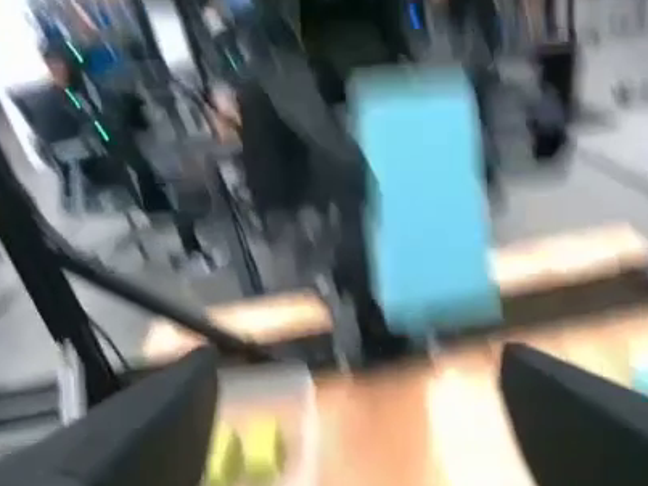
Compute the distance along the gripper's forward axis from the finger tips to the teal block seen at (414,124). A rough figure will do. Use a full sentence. The gripper's remaining advance to be level with the teal block seen at (414,124) is 55 mm.
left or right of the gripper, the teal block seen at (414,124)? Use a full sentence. In this image, the teal block seen at (414,124) sits on the gripper's right.
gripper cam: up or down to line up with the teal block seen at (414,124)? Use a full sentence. In the camera picture, the jaws need to travel toward the teal block seen at (414,124) by going up.
